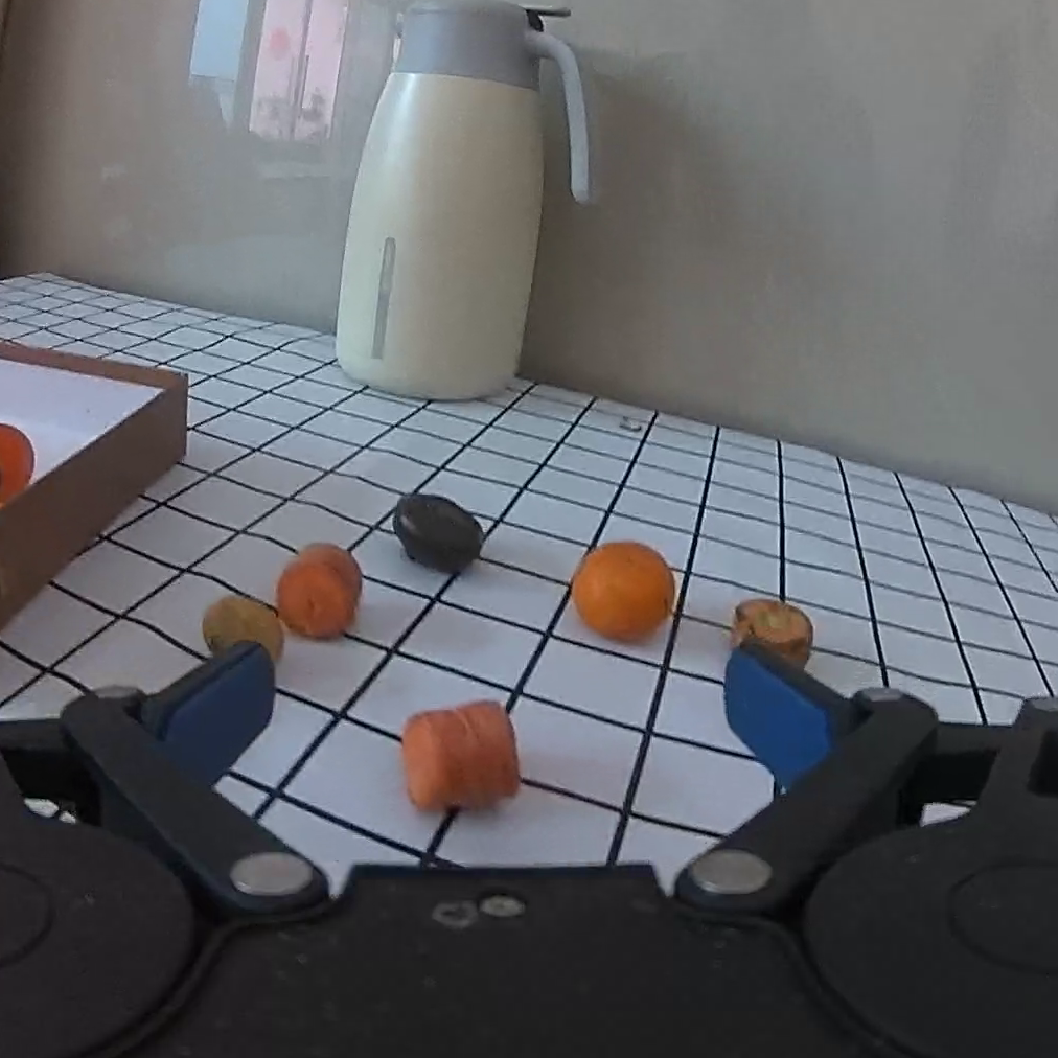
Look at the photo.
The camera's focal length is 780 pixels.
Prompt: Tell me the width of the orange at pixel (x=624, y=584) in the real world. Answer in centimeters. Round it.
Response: 4 centimeters.

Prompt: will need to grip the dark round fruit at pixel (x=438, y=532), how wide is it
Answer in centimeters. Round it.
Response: 4 centimeters.

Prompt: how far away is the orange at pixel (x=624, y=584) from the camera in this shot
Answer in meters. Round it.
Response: 0.29 meters.

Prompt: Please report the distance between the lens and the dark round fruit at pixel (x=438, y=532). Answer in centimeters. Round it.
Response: 32 centimeters.

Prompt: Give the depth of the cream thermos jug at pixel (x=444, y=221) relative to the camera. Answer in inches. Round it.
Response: 19 inches.

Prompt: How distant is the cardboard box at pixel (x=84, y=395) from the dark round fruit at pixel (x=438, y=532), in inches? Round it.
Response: 9 inches.

